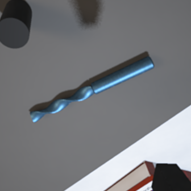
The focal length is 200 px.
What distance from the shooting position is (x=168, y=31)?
0.159 metres

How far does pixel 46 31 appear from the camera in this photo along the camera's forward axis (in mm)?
139

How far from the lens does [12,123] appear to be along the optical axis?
19.5 cm

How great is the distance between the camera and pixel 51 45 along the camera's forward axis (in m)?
0.147

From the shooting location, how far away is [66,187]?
30.9 cm

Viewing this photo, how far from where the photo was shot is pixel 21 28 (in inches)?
4.06

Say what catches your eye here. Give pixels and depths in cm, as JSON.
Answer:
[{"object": "cap", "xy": [14, 24], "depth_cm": 10.1}]

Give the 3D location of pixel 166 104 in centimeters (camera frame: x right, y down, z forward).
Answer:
(7.1, 0.9, 21.7)

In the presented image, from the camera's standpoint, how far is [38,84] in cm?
16.9

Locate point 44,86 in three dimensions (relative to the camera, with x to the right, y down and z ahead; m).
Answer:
(-0.044, -0.008, 0.171)

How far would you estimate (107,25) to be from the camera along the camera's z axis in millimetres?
146
